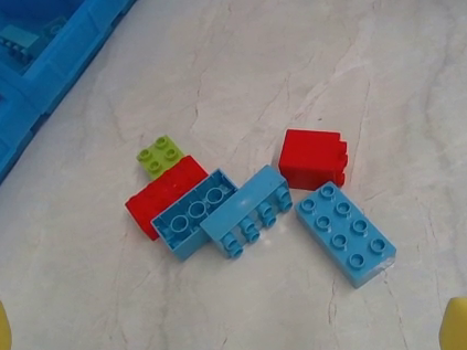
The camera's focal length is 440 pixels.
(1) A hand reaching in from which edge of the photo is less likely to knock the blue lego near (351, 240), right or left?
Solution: Left.
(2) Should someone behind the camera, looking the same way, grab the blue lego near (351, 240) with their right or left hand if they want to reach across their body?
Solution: Left.
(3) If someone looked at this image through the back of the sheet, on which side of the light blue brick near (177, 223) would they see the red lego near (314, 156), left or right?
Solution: Left.
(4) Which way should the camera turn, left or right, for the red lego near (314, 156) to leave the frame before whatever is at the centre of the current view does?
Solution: Left.
